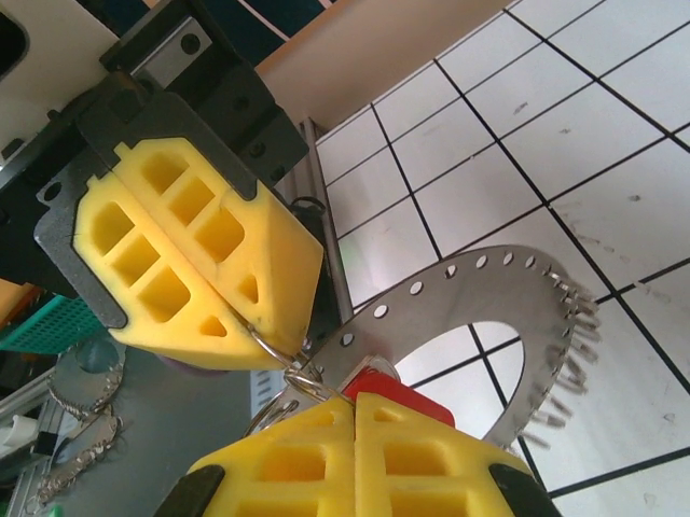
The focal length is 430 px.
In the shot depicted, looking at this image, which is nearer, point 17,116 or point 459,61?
point 17,116

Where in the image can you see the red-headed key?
(383, 390)

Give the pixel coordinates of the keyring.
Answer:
(305, 379)

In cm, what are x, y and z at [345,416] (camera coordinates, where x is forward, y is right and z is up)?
(7.9, 0.0, -2.9)

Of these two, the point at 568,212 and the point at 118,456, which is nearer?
the point at 568,212

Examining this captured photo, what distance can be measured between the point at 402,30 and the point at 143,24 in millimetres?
554

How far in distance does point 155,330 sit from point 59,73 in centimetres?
8.0

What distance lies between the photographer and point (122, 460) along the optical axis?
0.500m

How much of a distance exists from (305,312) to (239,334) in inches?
0.73

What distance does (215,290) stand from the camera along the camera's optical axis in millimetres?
98

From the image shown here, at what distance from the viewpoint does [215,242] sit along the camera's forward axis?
10.3 cm

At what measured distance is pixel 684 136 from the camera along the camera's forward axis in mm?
319

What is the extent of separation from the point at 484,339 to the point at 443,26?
0.477m

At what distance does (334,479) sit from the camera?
60 millimetres

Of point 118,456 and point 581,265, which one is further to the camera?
point 118,456

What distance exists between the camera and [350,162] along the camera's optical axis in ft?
1.804

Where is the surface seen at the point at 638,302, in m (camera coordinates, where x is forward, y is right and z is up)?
(0.280, 0.195, -0.026)

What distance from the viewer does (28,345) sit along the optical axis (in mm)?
659

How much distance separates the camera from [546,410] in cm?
27.8
